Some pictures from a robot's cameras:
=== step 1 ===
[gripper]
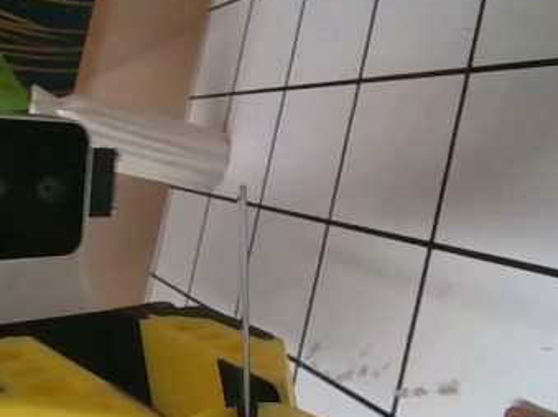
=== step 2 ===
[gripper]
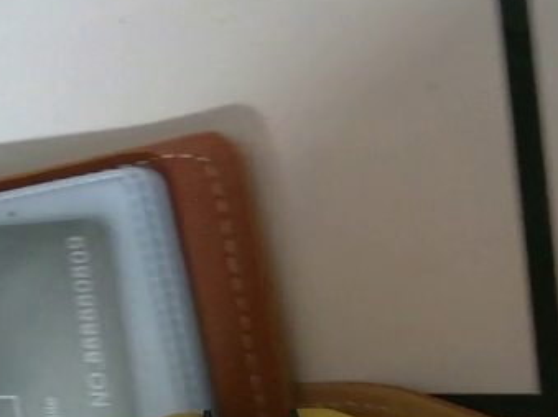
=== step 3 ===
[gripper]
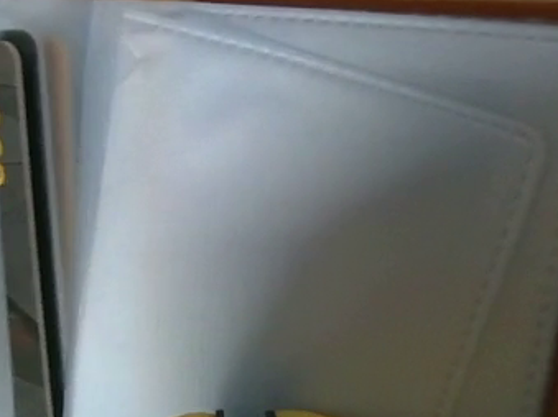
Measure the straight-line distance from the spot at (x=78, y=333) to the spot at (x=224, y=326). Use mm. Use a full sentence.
The distance separating the spot at (x=78, y=333) and the spot at (x=224, y=326) is roughly 28 mm.
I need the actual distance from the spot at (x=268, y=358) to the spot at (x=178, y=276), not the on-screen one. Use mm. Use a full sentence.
From the spot at (x=268, y=358) to the spot at (x=178, y=276) it is 17 mm.
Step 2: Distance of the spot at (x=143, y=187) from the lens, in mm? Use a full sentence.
From where the picture was taken, the spot at (x=143, y=187) is about 96 mm away.
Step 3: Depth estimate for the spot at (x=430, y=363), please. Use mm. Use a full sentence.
The spot at (x=430, y=363) lies at roughly 81 mm from the camera.
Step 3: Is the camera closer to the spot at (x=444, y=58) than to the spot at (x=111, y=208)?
yes
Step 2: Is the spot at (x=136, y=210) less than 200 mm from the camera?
yes
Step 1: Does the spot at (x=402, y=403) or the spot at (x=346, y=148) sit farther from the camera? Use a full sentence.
Between the spot at (x=402, y=403) and the spot at (x=346, y=148), the more distant from the lens is the spot at (x=346, y=148).
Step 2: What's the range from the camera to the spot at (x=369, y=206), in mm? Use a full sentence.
Measured from the camera, the spot at (x=369, y=206) is 94 mm away.
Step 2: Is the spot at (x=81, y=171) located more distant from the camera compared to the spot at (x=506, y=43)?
yes
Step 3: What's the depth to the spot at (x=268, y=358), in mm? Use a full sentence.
The distance between the camera and the spot at (x=268, y=358) comes out to 90 mm.
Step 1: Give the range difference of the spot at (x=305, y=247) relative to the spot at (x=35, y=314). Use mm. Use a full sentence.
With the spot at (x=35, y=314) set to zero depth, the spot at (x=305, y=247) sits at 276 mm.
